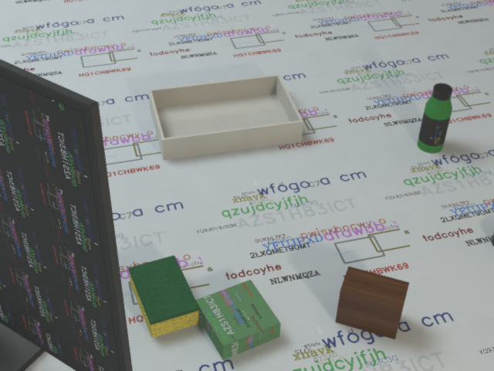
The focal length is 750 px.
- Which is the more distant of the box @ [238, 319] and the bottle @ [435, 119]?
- the bottle
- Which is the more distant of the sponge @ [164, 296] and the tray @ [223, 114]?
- the tray
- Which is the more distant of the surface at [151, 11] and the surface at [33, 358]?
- the surface at [151, 11]
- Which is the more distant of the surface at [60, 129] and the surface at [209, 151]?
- the surface at [209, 151]
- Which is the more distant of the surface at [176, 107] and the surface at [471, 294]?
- the surface at [176, 107]
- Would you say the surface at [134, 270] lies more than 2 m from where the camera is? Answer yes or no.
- no
